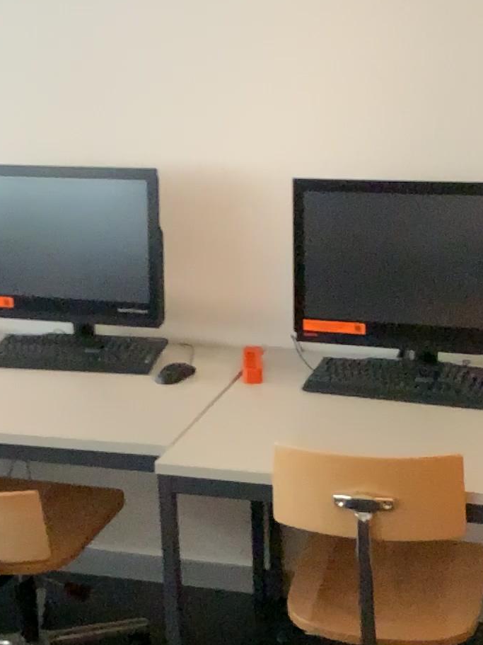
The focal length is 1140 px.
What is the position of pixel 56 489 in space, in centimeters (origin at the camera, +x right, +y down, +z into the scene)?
(-42, 38, 259)

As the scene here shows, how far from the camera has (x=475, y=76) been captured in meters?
2.65

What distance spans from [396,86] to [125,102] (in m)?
0.70

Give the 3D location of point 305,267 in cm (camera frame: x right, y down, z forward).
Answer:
(15, -13, 266)

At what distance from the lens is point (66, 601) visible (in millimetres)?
3098

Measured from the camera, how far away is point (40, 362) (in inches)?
115

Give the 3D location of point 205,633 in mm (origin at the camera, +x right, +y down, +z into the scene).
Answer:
(-95, 812, 2941)

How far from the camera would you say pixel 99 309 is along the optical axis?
9.57 ft

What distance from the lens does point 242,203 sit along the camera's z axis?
2906 mm

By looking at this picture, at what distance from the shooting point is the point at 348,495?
206 cm

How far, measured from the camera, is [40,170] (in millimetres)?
3000

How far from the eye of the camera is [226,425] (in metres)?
2.43

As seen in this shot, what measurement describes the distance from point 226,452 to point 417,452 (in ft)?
1.25

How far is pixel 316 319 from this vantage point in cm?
267
